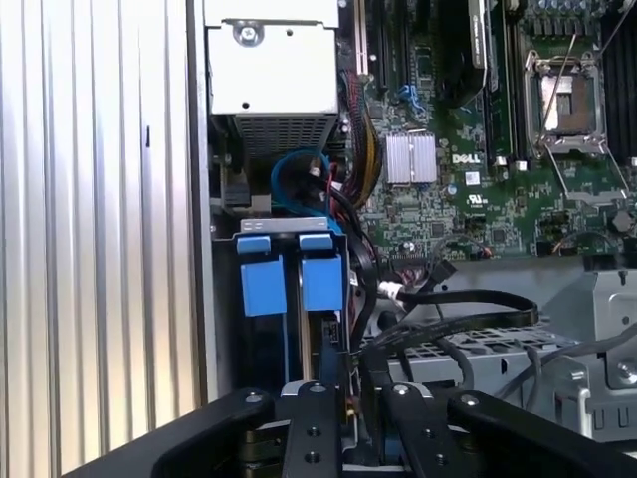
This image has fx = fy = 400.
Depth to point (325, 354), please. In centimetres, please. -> 20.4
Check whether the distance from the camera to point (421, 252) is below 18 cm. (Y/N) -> N
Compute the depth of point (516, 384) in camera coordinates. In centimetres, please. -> 25.8
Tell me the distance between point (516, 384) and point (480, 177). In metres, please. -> 0.182
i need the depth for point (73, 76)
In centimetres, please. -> 33.9
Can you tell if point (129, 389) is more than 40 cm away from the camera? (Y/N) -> N
